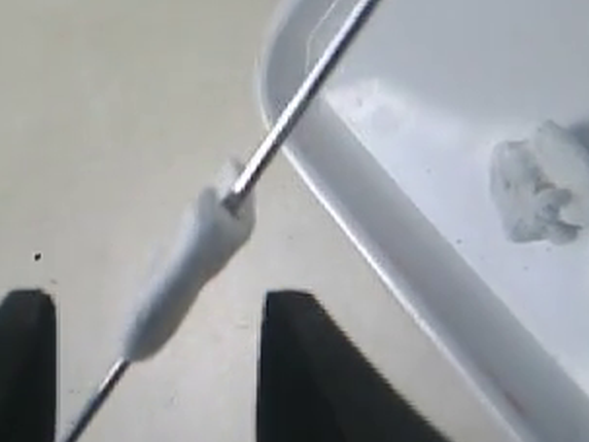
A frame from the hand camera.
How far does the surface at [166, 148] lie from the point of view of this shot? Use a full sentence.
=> From the lens, the surface at [166, 148] is about 36.1 centimetres away.
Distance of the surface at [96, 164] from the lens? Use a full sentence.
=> The distance between the lens and the surface at [96, 164] is 39.1 centimetres.
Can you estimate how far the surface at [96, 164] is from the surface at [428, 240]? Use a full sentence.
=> A string stretched from the surface at [428, 240] to the surface at [96, 164] would measure 16.5 centimetres.
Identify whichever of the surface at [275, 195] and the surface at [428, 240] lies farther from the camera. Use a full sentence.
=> Comparing the surface at [428, 240] and the surface at [275, 195], the more distant object is the surface at [275, 195].
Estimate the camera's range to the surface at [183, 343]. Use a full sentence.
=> The estimated depth of the surface at [183, 343] from the camera is 34.7 centimetres.
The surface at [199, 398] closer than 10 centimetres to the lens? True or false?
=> False
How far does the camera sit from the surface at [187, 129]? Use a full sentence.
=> From the lens, the surface at [187, 129] is about 35.5 centimetres away.
